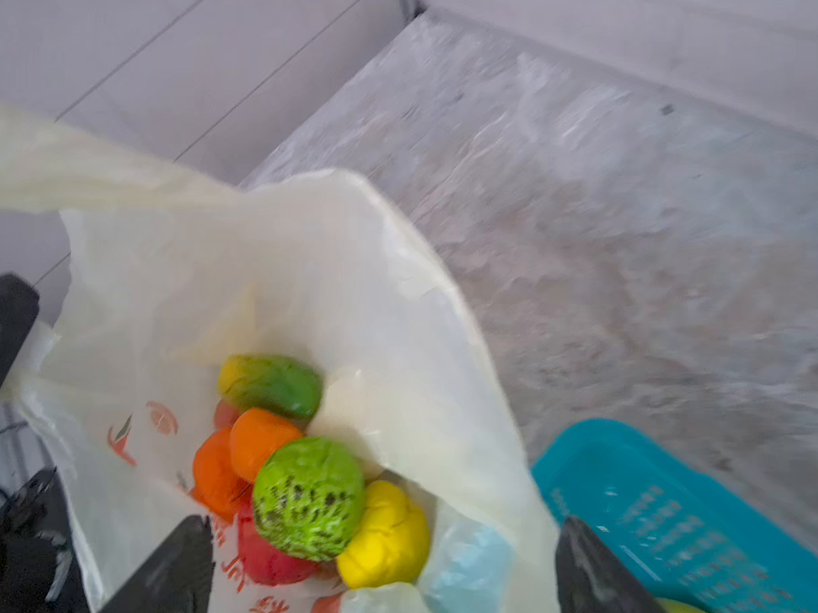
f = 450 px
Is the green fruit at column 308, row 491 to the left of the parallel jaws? Yes
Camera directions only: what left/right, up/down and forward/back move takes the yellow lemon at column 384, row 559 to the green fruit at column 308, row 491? 4.7 centimetres to the left, then 3.6 centimetres up, then 0.6 centimetres forward
